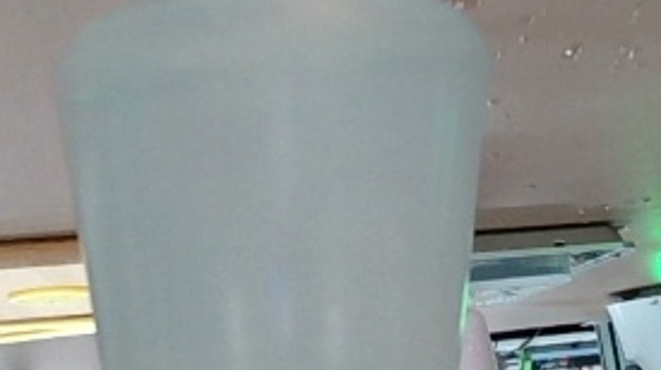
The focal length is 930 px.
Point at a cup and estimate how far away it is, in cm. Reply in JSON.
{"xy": [275, 133], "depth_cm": 11.8}
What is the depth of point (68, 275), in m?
0.543
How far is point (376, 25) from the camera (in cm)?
12.3
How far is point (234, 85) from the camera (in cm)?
12.0
